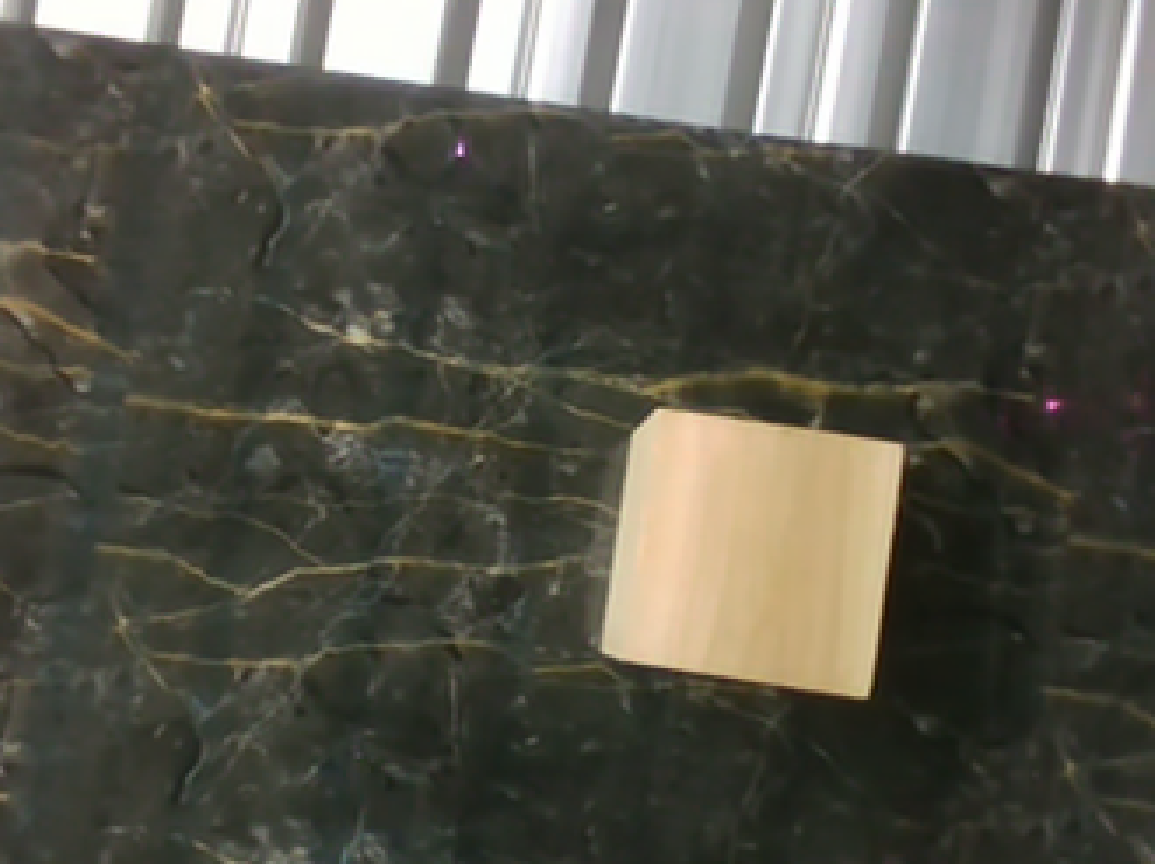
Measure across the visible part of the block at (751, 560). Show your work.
Real span ≈ 6.1 cm
Edges: (733, 681), (772, 425)
Span in pixels = √((772 - 733)² + (681 - 425)²) = 259 px
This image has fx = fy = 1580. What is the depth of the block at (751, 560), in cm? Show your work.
Depth = focal length · real span / span in pixels = 1580 · 6.1 / 259 = 37.2 cm
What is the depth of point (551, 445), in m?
0.430
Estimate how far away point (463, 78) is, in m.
0.435
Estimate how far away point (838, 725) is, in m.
0.427
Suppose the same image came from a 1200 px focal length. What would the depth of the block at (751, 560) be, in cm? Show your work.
Depth = focal length · real span / span in pixels = 1200 · 6.1 / 259 = 28.3 cm
